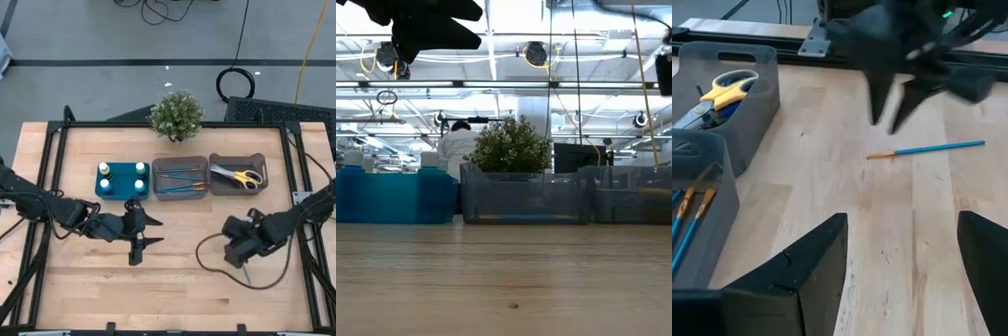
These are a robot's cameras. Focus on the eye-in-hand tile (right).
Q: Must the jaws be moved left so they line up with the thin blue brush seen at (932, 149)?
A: No
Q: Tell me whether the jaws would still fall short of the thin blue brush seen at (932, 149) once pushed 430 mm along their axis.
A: No
